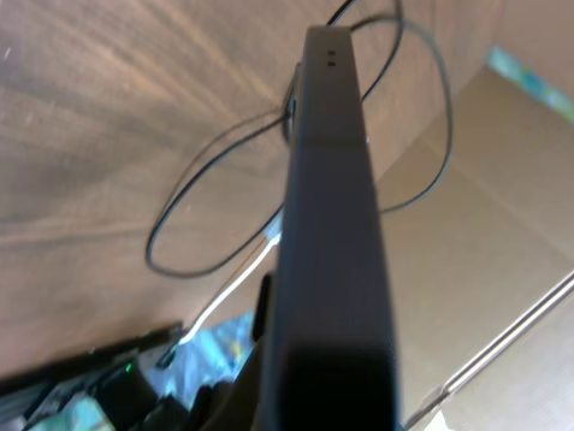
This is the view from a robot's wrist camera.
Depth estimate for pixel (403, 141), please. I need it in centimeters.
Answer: 85 cm
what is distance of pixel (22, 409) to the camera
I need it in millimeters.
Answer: 400 mm
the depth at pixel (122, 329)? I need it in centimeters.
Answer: 49 cm
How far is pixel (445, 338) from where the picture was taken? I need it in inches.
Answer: 34 in
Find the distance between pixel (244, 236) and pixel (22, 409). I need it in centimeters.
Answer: 32 cm
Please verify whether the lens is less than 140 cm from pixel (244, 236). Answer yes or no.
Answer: yes
